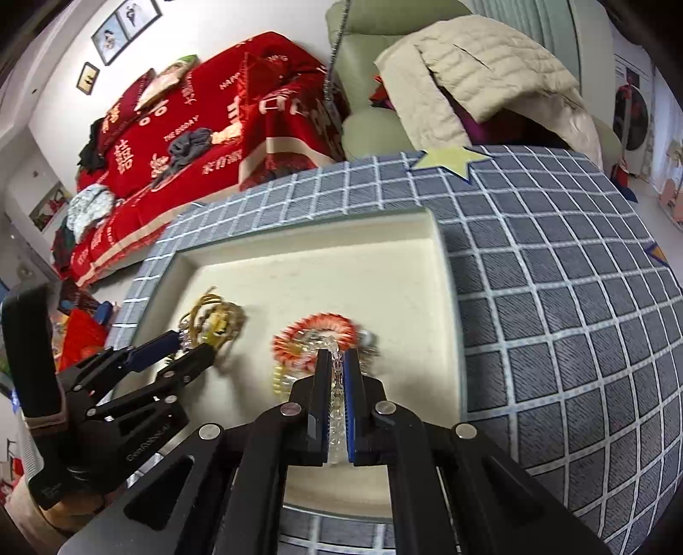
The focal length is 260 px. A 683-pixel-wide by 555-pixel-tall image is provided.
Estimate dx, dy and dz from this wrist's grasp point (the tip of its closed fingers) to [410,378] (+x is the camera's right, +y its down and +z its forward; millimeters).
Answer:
(47, 18, 26)

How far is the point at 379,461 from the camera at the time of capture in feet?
0.207

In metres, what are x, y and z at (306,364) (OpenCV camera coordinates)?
(-0.017, 0.046, 0.161)

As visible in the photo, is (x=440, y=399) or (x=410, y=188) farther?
(x=410, y=188)

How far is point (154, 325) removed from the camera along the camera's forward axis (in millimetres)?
243

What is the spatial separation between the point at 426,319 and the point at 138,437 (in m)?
0.192

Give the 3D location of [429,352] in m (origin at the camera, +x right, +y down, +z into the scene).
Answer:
(0.062, 0.040, 0.162)

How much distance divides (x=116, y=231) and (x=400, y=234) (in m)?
1.671

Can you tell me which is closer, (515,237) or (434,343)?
(434,343)

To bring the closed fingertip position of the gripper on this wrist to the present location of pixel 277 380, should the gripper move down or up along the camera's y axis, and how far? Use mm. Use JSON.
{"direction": "down", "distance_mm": 25}

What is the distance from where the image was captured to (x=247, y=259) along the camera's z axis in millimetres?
273

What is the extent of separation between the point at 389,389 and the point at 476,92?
1.763 ft

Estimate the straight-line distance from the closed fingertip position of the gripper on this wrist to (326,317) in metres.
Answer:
0.057

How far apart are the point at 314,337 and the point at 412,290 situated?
81 millimetres

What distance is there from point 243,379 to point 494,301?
0.648ft

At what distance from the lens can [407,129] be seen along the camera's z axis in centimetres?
47.4

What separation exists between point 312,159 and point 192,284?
66.7cm

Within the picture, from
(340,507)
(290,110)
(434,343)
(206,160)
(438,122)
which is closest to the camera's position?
(340,507)

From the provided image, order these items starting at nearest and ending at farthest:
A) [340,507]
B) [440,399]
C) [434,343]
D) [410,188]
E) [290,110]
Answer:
[340,507] → [440,399] → [434,343] → [410,188] → [290,110]

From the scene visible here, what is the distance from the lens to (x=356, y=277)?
0.216m

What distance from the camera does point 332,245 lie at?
242 millimetres

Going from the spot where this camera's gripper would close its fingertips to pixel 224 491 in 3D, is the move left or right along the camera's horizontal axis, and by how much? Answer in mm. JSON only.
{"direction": "left", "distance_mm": 31}

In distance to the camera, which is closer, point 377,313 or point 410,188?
point 377,313

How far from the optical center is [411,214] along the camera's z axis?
200 mm

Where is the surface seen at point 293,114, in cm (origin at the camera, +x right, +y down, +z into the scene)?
(-12.7, -54.9, 67.3)

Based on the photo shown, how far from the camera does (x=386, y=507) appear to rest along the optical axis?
4.23 inches

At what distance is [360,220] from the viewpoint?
0.706 ft
